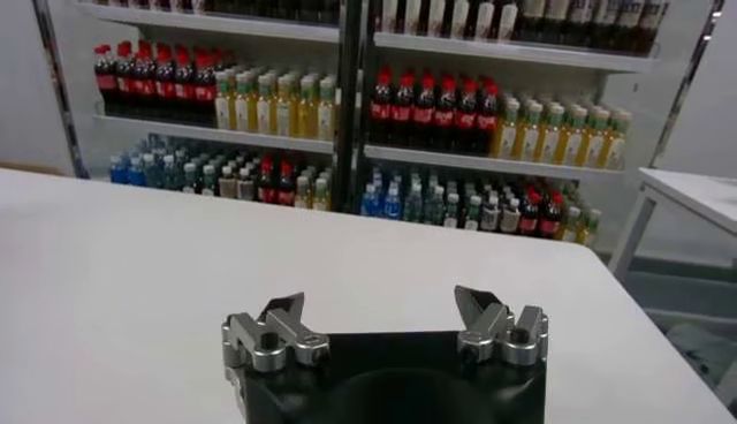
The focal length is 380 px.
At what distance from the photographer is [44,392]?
1.011 feet

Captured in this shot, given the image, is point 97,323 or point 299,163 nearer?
point 97,323

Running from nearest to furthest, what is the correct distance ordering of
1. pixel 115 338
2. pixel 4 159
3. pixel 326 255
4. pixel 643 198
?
pixel 115 338 → pixel 326 255 → pixel 643 198 → pixel 4 159

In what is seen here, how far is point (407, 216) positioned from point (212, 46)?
3.392 ft

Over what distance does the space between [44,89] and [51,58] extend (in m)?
1.08

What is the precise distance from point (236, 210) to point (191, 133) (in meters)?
0.88

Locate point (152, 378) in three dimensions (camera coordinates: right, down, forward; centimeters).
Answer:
(-19.2, 14.1, 33.1)

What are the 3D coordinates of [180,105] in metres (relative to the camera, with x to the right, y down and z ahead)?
(-0.685, -0.395, 1.352)

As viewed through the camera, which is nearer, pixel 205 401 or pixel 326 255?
pixel 205 401

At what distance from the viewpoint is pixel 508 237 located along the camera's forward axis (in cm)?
63.0

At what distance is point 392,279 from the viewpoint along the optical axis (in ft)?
1.63

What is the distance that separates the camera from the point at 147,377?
332 millimetres

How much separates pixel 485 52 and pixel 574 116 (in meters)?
0.36

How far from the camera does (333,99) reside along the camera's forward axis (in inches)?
51.50

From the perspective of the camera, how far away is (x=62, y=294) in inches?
16.26

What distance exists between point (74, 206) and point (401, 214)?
1013 mm

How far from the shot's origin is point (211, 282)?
455mm

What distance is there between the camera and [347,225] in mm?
615

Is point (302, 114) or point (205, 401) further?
point (302, 114)

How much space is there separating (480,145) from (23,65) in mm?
2348

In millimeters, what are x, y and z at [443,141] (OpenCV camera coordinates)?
(246, -260, 1319)

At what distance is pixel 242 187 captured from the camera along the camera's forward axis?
4.644 ft

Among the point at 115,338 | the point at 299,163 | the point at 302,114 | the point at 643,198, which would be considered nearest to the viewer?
the point at 115,338
